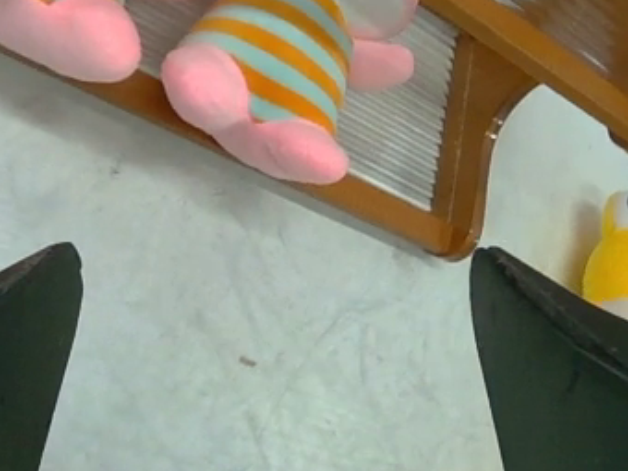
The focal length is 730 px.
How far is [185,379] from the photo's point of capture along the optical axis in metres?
0.374

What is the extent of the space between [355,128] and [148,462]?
0.230 metres

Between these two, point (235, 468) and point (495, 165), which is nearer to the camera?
point (235, 468)

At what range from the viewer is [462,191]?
1.545 ft

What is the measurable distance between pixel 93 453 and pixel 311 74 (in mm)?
203

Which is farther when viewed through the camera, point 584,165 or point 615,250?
point 584,165

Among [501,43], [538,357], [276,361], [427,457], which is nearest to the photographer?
[538,357]

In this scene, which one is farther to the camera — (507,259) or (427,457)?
(427,457)

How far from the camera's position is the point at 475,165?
47.0 cm

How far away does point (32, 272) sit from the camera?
12.4cm

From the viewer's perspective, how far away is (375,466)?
0.434m

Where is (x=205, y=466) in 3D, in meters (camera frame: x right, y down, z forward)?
(-0.054, 0.115, 0.374)

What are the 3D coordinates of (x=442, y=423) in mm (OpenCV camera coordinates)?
(81, 118, 468)

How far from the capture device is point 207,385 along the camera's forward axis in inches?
14.99

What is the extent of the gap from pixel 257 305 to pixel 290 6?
16.3cm

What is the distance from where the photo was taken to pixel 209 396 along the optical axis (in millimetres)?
380

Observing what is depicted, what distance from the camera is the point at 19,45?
29.0cm

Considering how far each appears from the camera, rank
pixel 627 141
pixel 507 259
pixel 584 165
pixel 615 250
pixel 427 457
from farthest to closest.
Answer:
pixel 584 165 > pixel 615 250 > pixel 427 457 > pixel 627 141 > pixel 507 259

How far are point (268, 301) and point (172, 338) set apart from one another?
6.1 cm

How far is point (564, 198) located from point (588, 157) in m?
0.056

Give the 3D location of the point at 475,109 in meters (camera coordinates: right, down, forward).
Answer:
(0.109, -0.085, 0.488)

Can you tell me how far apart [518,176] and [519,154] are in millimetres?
19

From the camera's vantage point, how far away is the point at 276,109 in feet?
1.089
